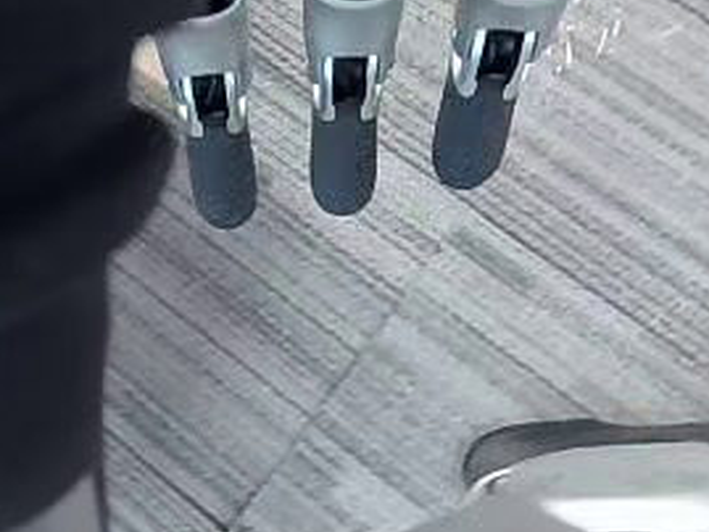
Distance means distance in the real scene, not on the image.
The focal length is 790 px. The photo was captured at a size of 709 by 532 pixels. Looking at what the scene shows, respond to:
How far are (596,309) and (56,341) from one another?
1.727 ft

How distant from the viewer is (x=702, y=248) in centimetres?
54.0

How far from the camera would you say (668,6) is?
1.815ft

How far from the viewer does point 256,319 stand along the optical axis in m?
0.584

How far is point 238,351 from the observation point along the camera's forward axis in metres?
0.585

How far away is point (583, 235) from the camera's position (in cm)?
55.1

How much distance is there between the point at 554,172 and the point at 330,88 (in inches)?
15.63

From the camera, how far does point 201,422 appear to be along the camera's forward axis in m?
0.587

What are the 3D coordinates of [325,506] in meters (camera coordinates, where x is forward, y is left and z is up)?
(0.567, 0.021, -0.177)

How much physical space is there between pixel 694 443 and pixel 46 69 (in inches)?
21.46

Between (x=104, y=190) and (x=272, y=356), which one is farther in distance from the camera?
(x=272, y=356)

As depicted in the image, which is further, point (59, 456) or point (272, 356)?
point (272, 356)

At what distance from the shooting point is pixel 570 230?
21.78 inches

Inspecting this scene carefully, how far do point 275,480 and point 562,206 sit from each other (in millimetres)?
274

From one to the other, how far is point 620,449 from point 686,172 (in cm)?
17.8

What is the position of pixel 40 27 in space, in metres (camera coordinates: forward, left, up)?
(0.044, 0.017, 0.013)

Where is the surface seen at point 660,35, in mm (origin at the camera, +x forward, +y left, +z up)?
(553, -185, 139)

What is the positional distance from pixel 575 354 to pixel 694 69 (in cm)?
18.7

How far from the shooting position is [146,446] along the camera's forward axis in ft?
1.948

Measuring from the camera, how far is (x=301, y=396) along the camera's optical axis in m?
0.575
